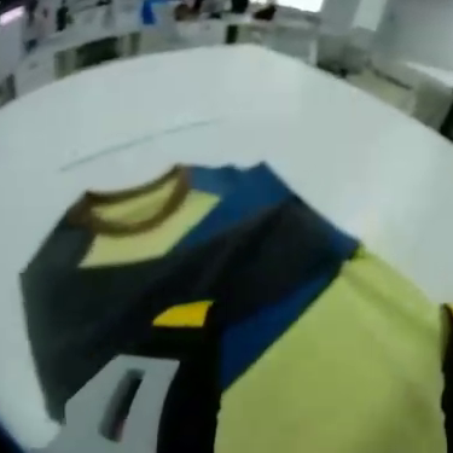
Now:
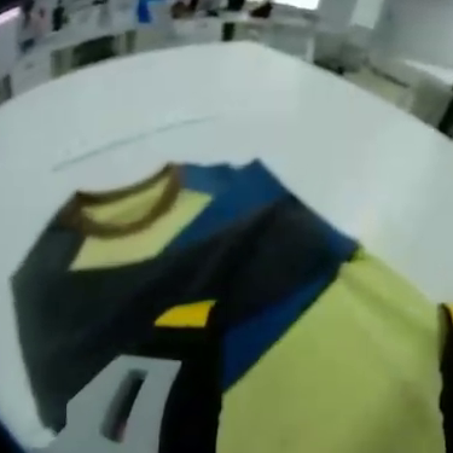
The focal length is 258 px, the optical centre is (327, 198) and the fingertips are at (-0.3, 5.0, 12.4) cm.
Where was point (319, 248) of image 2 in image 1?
[322, 247]
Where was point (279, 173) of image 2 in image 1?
[284, 175]
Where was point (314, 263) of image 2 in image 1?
[316, 262]
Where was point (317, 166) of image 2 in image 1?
[320, 168]
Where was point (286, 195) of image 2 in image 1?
[291, 196]
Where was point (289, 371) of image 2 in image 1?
[289, 370]
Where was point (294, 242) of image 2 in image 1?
[298, 241]
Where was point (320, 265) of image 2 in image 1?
[322, 263]
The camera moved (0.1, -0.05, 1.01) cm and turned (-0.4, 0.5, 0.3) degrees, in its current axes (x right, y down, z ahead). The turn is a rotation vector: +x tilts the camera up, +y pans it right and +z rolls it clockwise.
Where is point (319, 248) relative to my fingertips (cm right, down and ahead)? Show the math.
Same point in image 1: (322, 247)
Lens distortion: small
Without the rotation = (322, 247) rotated by (0.4, -0.5, -0.3) degrees = (320, 245)
Shift in y = 245 - 248 = -3 px, too small to triangulate
Estimated depth ~ 22.3 cm
Right of the camera = (x - centre x) * depth / focal length = (319 - 327) * 22.3 / 258 = -0.7 cm
Down from the camera = (y - centre y) * depth / focal length = (248 - 198) * 22.3 / 258 = 4.3 cm
From the fingertips = (right, down, depth) - fingertips = (-0.7, 4.3, 22.3) - (-0.3, 5.0, 12.4) = (-0.4, -0.7, 9.9) cm
Would the fingertips close on that exact spot? no
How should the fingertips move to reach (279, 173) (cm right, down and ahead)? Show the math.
Same point in image 1: (284, 175)
Lens distortion: small
Without the rotation = (284, 175) rotated by (0.4, -0.5, -0.3) degrees = (282, 173)
Shift in x = 282 - 279 = 3 px, too small to triangulate
Estimated depth ~ 30.4 cm
Right of the camera ~ -5.8 cm
Down from the camera ~ -3.0 cm
From the fingertips = (right, down, depth) - fingertips = (-5.8, -3.0, 30.4) - (-0.3, 5.0, 12.4) = (-5.5, -8.0, 18.0) cm
Would the fingertips close on that exact spot? no
